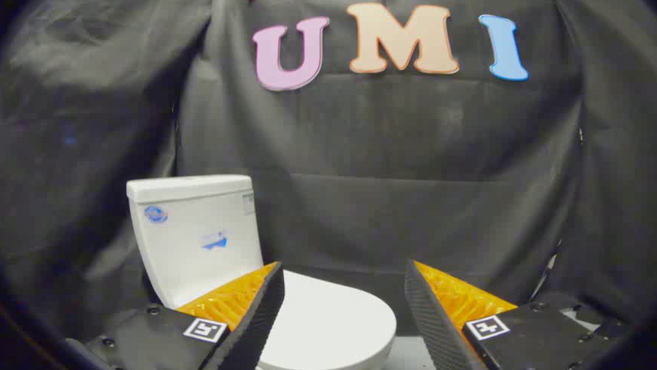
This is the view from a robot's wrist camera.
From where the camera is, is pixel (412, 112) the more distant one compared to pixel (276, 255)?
No

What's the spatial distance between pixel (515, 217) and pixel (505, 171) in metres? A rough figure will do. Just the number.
0.19

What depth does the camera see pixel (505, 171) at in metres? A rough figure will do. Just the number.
0.69

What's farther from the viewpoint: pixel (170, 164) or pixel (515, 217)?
pixel (170, 164)

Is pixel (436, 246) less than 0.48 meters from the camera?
No

